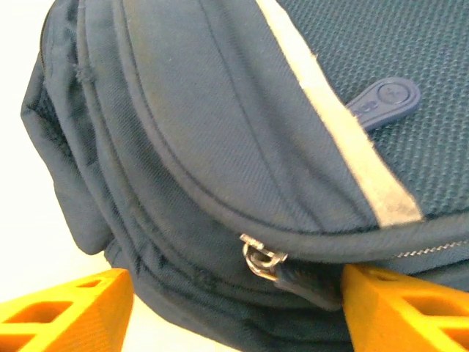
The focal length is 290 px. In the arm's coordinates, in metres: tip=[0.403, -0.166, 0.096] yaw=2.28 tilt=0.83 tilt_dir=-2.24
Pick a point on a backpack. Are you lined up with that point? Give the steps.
Backpack: at (199, 141)
Going straight down, the gripper lands at: (246, 282)
Offset right in the image ~ -0.006 m
Offset up in the image ~ 0.039 m
Image right, in the arm's axes = (cos(yaw), sin(yaw)) = (cos(2.28), sin(2.28)) = (-0.651, 0.759)
Image up, in the arm's axes = (-sin(yaw), cos(yaw)) = (-0.759, -0.651)
Move = offset right * image right + offset up * image up = -0.006 * (-0.651, 0.759) + 0.039 * (-0.759, -0.651) = (-0.026, -0.030) m
Target = tip + move = (0.403, -0.166) + (-0.026, -0.030) = (0.377, -0.196) m
Length of the move = sqrt((-0.026)**2 + (-0.030)**2) = 0.040 m
Lined up (within 0.02 m)? 0.040 >= 0.02, so no
